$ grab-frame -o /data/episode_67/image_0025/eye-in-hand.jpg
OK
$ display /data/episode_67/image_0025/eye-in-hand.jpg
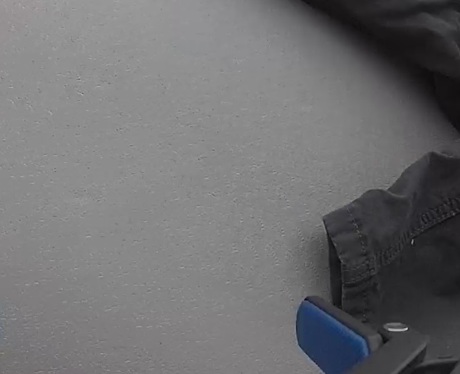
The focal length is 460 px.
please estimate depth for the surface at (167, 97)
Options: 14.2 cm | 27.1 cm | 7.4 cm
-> 27.1 cm
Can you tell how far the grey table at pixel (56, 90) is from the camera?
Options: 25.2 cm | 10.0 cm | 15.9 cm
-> 25.2 cm
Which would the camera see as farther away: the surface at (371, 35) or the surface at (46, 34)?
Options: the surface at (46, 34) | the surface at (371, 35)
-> the surface at (371, 35)
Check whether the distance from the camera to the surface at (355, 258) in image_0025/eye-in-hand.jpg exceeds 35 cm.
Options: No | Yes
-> No
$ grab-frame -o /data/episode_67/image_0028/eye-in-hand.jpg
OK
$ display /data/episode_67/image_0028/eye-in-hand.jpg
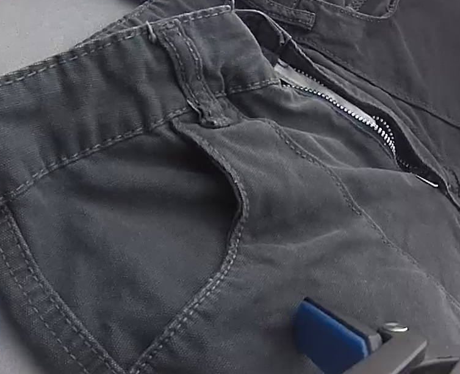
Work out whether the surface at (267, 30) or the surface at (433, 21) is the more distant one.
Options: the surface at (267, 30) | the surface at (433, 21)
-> the surface at (433, 21)
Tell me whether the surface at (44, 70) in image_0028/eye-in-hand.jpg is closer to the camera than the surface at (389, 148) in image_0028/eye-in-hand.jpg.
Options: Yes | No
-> Yes
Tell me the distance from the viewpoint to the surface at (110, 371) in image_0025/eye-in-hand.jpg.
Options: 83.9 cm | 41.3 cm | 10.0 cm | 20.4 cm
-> 20.4 cm
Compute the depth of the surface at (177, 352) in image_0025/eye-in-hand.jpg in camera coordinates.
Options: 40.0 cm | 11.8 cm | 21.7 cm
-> 21.7 cm
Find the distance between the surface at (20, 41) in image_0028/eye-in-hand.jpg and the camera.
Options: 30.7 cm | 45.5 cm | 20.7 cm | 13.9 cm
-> 20.7 cm
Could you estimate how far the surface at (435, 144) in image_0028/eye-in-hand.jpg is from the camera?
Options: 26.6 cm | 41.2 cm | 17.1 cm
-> 26.6 cm
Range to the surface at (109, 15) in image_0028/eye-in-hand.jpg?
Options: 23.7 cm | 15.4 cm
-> 23.7 cm
